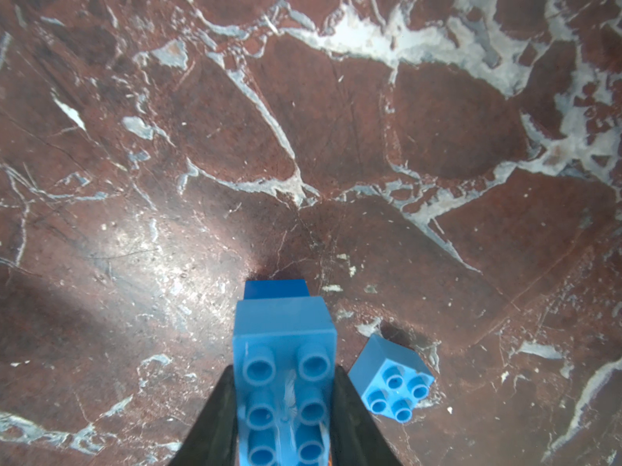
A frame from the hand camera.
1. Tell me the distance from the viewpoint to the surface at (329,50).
Maybe 11.2 centimeters.
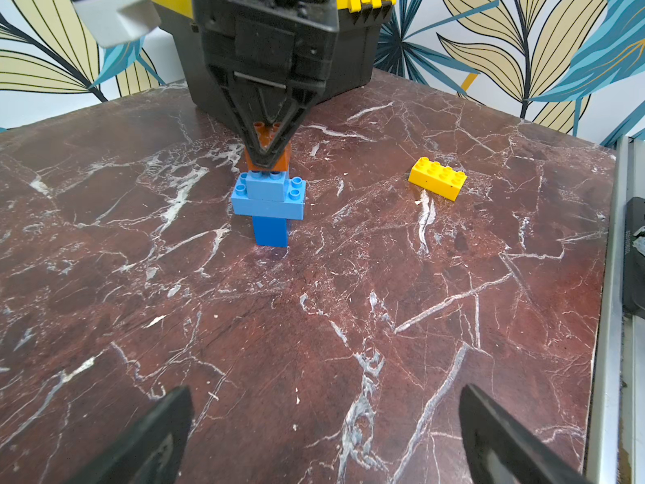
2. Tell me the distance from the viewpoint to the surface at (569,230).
Maybe 32.7 centimeters.
